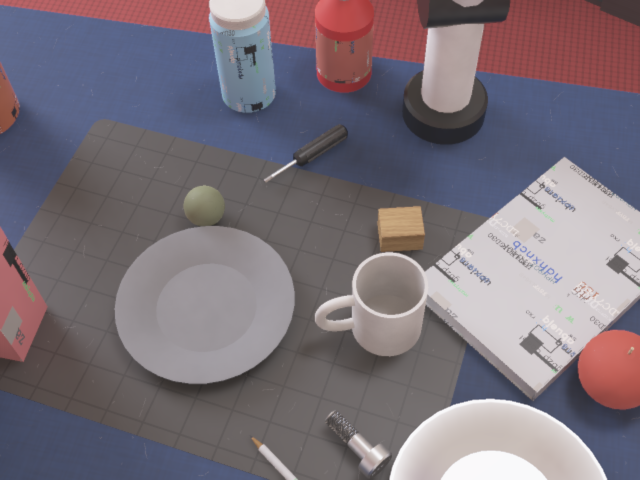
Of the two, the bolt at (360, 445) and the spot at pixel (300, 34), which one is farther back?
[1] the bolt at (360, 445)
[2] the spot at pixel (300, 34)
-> 2
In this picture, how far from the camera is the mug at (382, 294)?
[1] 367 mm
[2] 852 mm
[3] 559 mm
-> 2
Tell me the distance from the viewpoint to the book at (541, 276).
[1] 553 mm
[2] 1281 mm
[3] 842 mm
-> 3
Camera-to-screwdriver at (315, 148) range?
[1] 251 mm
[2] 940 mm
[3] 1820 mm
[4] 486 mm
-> 2
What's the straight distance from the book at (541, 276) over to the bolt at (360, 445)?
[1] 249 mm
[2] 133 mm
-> 1
